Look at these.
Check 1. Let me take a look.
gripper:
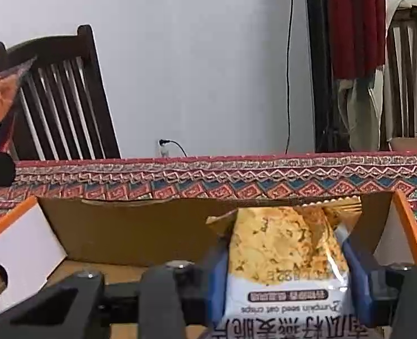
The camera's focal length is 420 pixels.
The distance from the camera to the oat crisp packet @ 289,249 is 12.3 cm.
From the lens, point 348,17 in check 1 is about 128.0 cm away.
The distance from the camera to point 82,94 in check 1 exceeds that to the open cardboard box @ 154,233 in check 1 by 78.5 cm.
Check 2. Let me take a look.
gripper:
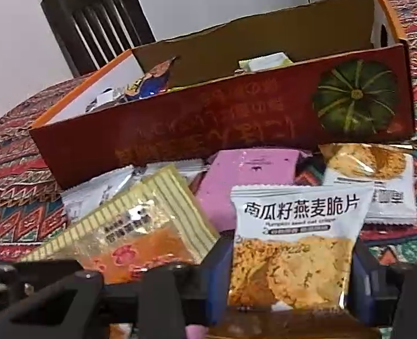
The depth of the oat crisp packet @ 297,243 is 13.6 cm.
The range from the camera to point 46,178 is 44.7 cm.
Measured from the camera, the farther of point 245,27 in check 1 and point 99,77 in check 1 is point 245,27 in check 1.
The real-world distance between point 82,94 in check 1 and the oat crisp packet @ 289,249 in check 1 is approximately 111.3 cm.
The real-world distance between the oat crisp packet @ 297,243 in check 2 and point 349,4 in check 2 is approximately 38.0 cm.
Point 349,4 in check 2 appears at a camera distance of 42.4 cm.
